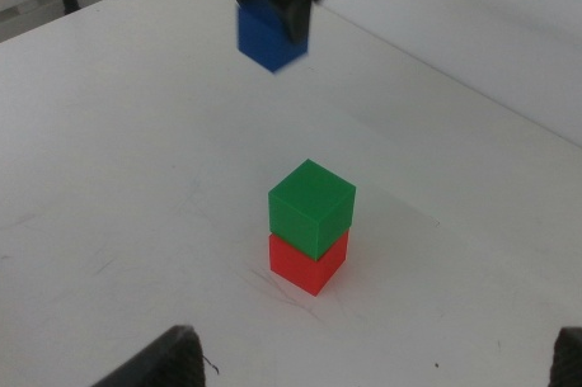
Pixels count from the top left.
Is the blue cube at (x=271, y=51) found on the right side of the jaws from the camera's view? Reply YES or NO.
NO
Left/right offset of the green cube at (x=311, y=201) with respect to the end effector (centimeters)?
3.7 cm left
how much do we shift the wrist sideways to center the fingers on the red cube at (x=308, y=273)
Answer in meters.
0.044 m left
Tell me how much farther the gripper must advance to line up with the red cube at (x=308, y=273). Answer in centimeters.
~34.8 cm
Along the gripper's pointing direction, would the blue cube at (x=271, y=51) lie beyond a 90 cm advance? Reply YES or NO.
NO
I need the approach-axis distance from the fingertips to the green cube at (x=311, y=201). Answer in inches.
~12.5 in
